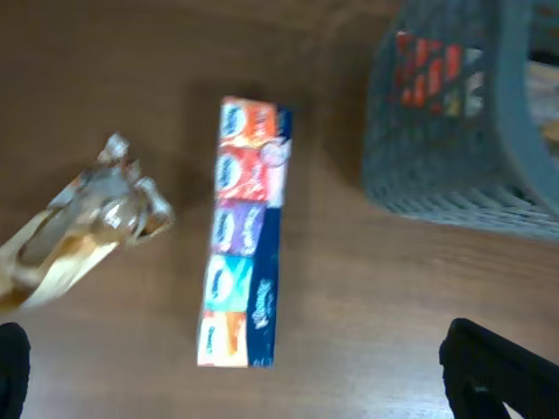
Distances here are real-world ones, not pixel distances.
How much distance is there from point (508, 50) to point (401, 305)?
33.0 cm

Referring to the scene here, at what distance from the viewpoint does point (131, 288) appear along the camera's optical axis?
398 millimetres

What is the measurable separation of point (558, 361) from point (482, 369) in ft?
1.745

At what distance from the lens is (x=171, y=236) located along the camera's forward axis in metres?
0.414

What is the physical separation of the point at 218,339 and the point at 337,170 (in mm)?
239

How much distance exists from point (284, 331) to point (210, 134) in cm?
24.1

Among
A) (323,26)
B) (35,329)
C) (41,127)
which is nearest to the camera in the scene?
(35,329)

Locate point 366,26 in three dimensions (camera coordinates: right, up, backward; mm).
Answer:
(112, 238, -498)

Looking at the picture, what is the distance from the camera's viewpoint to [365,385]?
438 millimetres

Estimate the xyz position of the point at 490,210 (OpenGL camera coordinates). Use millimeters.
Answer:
(142, 0, -265)

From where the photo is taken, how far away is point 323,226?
452 millimetres

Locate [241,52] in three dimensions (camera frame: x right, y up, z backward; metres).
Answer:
(-0.047, 0.191, -0.459)

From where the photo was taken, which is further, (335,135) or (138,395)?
(335,135)

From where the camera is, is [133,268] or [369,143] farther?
[369,143]

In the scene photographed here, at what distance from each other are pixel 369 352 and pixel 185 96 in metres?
0.368

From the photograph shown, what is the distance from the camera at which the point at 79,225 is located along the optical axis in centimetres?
35.0

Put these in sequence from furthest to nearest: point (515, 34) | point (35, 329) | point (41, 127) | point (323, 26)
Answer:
point (323, 26)
point (41, 127)
point (35, 329)
point (515, 34)

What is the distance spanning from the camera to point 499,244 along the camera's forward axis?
496 mm

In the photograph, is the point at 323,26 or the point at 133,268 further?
the point at 323,26

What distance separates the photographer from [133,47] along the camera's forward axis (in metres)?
0.432

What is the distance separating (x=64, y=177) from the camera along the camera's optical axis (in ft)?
1.306

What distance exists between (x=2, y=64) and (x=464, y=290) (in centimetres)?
60.2

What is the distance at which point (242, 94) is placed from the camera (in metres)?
0.452
